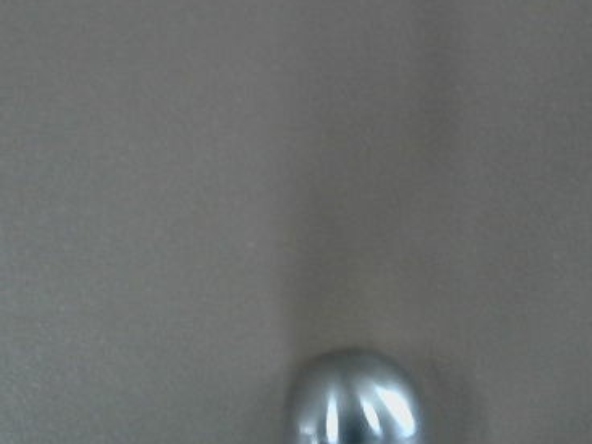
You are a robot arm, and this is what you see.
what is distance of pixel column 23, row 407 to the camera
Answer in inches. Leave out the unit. 5.6
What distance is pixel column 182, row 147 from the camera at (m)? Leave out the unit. 0.123
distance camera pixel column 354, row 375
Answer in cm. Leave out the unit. 13.5
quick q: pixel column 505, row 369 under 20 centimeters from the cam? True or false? true
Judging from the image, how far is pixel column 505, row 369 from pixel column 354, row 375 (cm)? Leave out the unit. 2.9
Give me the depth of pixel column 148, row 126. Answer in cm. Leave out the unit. 12.1
